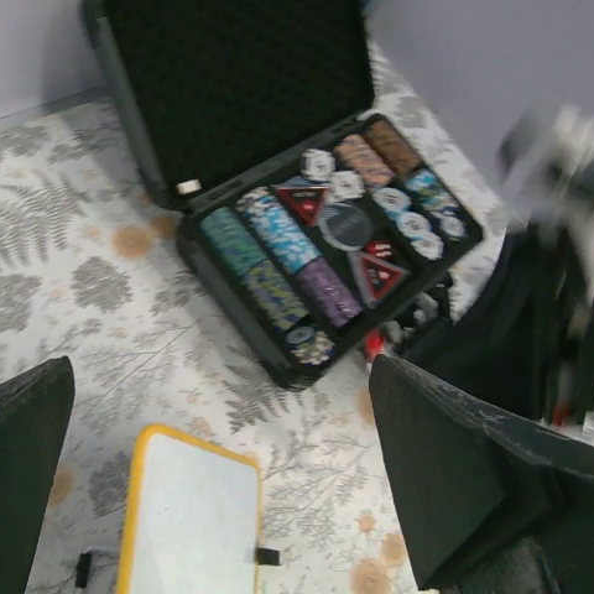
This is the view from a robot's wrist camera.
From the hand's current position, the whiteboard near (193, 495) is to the left.
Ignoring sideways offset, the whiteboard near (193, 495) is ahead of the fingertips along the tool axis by 0.05 m.
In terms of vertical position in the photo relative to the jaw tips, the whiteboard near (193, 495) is further down.
